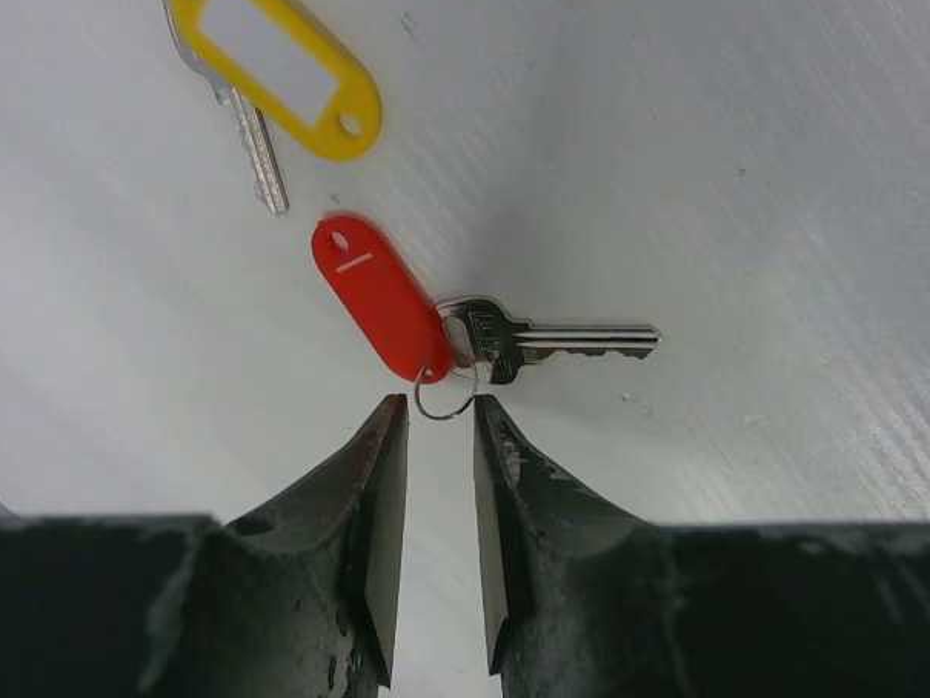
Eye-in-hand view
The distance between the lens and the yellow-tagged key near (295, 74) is 118 mm.
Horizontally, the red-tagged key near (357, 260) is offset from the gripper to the left.
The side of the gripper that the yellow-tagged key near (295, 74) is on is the left.
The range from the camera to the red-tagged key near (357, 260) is 140 mm.
